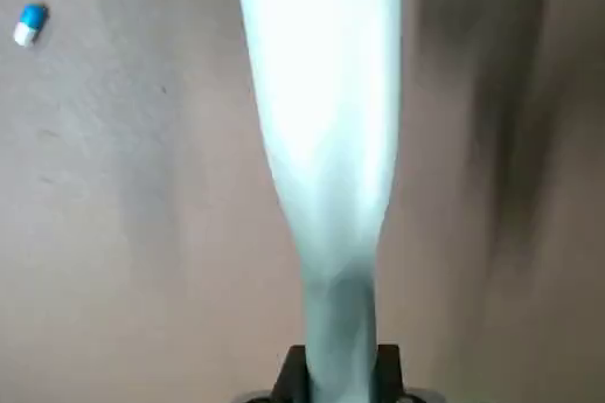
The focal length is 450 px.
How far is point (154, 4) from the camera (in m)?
0.221
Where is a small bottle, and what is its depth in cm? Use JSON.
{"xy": [34, 16], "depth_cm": 21.9}
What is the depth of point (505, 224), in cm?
28.6
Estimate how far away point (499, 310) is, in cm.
31.6
